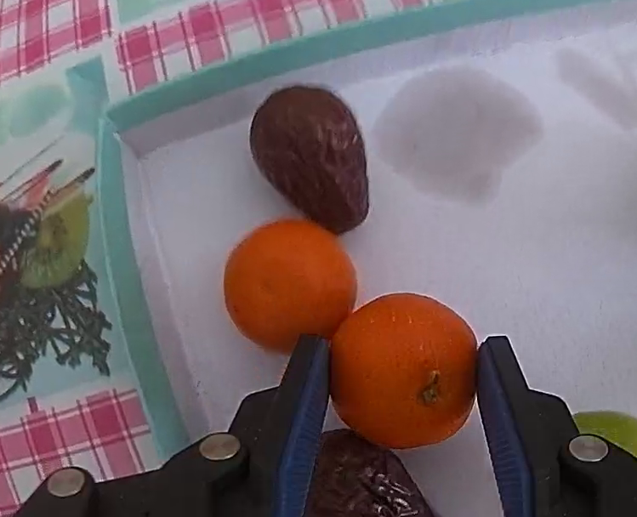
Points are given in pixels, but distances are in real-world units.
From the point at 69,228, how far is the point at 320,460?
114mm

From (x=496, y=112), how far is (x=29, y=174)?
0.173 meters

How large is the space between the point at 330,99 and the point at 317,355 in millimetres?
73

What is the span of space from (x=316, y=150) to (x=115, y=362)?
0.304 feet

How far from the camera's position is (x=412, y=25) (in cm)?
15.6

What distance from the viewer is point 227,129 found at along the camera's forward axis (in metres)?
0.171

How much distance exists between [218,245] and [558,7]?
0.149m

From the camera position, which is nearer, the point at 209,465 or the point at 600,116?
the point at 209,465

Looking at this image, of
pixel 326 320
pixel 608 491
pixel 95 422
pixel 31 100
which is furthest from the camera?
pixel 31 100

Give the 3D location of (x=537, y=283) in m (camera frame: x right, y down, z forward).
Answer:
(0.070, 0.009, 0.158)

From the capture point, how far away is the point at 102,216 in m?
0.136

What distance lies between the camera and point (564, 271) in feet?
0.519

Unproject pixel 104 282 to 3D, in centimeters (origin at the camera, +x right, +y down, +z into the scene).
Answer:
(-7.2, 0.9, 16.4)

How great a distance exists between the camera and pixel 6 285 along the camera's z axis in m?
0.164

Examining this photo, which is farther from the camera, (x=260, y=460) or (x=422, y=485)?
(x=422, y=485)

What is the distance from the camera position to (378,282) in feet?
0.522

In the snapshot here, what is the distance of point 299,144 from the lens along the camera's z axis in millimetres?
139

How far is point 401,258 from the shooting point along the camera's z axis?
160 millimetres

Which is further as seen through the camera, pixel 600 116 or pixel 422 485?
pixel 600 116

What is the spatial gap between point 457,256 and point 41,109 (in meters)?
0.163

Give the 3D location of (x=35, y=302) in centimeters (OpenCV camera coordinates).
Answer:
(-9.9, 1.7, 16.3)

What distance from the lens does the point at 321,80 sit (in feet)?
0.547

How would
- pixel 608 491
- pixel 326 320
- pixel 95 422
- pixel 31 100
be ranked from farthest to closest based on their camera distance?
pixel 31 100, pixel 95 422, pixel 326 320, pixel 608 491
